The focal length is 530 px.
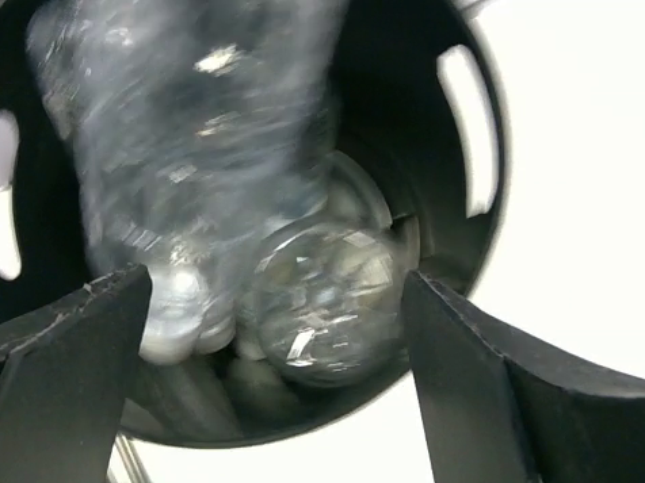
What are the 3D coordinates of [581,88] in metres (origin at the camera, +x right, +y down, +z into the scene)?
(0.211, -0.125, 0.436)

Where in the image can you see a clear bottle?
(202, 92)

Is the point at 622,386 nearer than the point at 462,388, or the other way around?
the point at 622,386

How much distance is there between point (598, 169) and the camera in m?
0.424

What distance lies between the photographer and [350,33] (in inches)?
9.13

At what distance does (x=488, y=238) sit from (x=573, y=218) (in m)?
0.274

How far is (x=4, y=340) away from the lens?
0.289 feet

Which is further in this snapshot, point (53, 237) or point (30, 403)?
point (53, 237)

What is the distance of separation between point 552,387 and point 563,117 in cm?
41.5

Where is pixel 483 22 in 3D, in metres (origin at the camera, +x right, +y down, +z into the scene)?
(0.135, -0.186, 0.447)

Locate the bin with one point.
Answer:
(431, 241)

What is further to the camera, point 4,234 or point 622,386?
point 4,234

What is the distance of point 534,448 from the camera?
7.1 centimetres

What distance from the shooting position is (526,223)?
0.417 meters

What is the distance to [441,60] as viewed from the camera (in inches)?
8.13

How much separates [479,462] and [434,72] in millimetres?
161

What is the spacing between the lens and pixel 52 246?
0.227 metres

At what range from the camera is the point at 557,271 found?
1.349 feet

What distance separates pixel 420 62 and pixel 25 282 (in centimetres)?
18.1
